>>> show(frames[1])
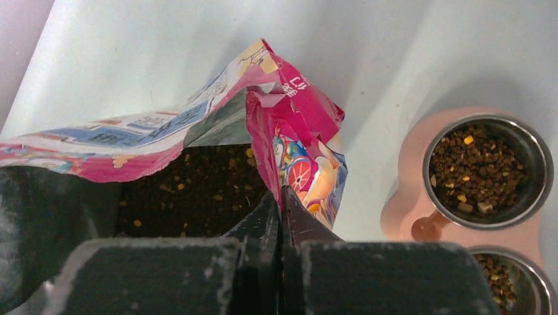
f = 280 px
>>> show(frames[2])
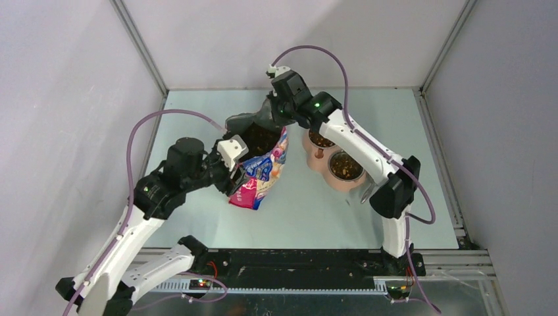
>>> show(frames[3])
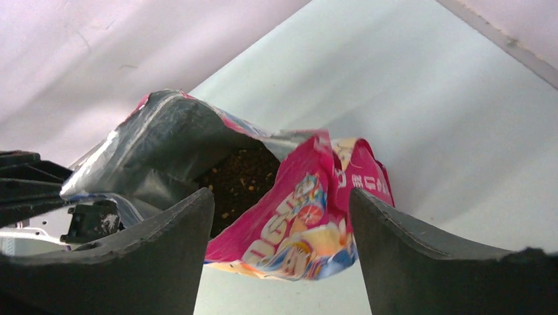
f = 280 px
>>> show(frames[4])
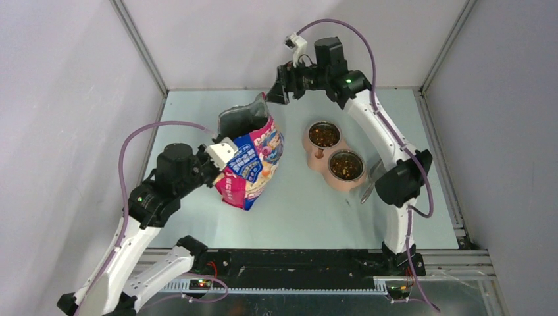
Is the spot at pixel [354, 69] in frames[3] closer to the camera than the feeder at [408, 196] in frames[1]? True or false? False
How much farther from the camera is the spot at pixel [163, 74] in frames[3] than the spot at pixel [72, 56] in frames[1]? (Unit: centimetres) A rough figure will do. 23 cm
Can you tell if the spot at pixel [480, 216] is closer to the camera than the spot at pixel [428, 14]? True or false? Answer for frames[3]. True
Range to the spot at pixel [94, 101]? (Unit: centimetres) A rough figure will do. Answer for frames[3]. Around 68 cm
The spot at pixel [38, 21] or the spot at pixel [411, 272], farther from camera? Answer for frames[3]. The spot at pixel [38, 21]
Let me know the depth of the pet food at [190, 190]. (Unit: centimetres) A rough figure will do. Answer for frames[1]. Around 33 cm
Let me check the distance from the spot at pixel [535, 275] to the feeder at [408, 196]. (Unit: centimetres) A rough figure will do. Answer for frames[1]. Around 15 cm
